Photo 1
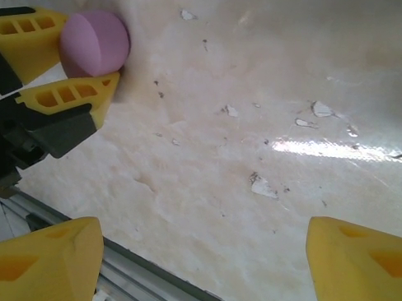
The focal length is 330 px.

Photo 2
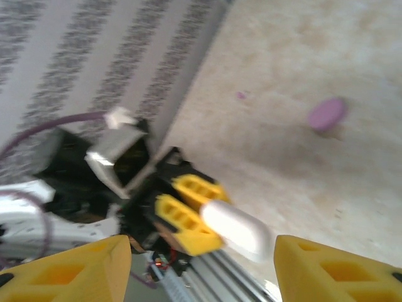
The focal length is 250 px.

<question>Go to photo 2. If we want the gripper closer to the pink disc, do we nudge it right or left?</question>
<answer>right</answer>
